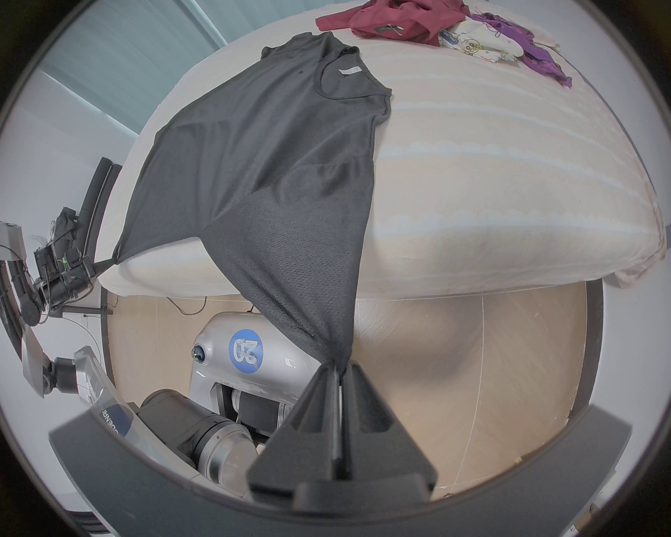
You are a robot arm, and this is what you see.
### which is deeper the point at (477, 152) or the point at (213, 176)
The point at (213, 176)

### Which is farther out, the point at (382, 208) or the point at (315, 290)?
The point at (382, 208)

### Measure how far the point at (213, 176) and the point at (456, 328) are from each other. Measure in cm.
68.0 cm

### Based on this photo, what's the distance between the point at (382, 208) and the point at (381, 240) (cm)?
2.9 cm

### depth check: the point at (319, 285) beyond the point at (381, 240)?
No

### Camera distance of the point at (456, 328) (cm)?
48.2 cm

